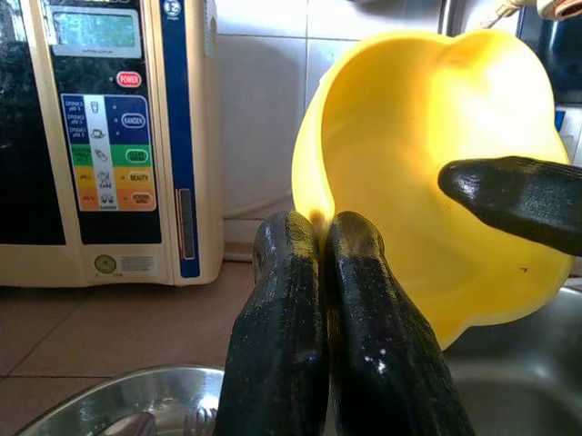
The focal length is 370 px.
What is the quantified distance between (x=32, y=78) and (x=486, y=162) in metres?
0.335

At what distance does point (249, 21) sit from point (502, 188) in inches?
16.14

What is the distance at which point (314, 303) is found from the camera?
0.212ft

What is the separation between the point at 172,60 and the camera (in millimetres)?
298

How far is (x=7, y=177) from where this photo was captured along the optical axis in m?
0.312

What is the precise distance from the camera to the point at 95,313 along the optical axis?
342 mm

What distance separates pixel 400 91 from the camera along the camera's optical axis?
17.9 cm

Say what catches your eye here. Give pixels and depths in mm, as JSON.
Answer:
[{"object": "round steel dish", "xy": [118, 403], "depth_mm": 221}]

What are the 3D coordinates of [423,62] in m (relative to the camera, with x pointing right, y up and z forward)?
(0.061, 0.072, 0.169)

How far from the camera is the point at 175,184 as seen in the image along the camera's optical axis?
328 millimetres

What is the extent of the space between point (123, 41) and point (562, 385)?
2.041 ft

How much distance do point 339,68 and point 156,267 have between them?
0.280 metres

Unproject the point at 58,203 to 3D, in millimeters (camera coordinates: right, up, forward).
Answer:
(-209, 12, 321)

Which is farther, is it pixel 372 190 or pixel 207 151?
pixel 207 151

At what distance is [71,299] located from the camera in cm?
36.2

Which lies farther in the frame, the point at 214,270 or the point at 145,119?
the point at 214,270

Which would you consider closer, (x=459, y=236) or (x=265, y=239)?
(x=265, y=239)

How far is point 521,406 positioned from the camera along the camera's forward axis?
45.5cm
